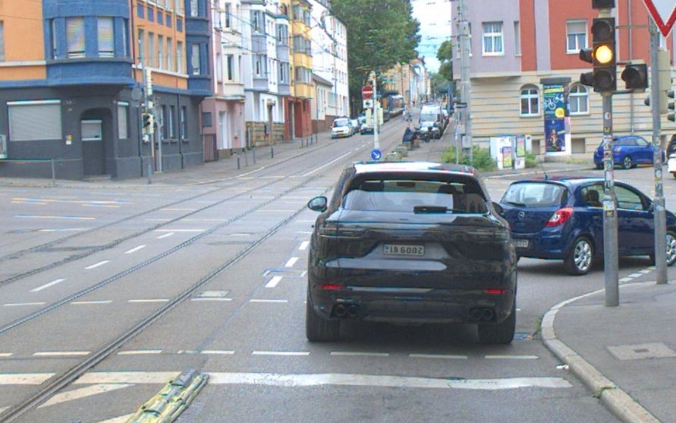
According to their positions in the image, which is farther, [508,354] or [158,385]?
[508,354]

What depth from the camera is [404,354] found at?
35.5ft

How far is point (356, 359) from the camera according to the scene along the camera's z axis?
10525mm

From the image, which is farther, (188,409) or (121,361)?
(121,361)

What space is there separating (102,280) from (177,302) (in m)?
3.18

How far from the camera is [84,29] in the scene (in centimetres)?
5562

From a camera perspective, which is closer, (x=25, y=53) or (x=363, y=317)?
(x=363, y=317)

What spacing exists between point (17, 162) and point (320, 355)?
48548 millimetres

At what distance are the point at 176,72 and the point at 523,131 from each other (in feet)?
65.1

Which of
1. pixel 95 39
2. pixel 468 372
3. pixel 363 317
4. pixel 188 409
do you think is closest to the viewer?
pixel 188 409

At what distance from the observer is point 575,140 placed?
223ft

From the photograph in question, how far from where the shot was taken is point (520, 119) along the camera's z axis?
222 feet

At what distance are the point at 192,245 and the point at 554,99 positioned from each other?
42.1 m

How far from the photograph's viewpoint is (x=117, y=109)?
191 feet

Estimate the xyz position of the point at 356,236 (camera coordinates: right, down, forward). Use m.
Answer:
(0.17, 0.20, 10.48)

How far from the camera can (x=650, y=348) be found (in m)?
10.6

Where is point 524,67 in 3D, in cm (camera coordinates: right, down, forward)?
(1033, -762, 6737)

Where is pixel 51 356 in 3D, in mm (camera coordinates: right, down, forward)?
(-2488, 1203, 10850)

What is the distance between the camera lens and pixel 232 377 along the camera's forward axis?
9686 millimetres

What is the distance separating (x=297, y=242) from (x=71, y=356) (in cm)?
1297

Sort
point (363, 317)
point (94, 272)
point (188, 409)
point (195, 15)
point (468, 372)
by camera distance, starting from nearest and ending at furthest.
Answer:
point (188, 409) → point (468, 372) → point (363, 317) → point (94, 272) → point (195, 15)

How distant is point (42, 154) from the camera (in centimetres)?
5690

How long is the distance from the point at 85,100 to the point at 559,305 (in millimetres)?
44489
